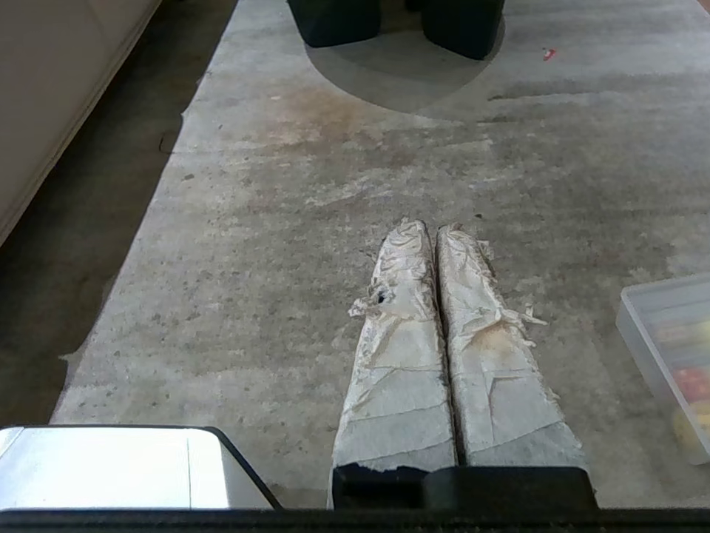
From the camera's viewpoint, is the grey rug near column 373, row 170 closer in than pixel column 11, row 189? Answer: no
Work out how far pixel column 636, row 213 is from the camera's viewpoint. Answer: about 90.1cm
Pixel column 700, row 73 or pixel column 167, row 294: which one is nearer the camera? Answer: pixel column 167, row 294
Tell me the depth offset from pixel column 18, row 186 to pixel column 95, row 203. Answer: about 23.2cm
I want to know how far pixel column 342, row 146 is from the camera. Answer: about 115.4cm
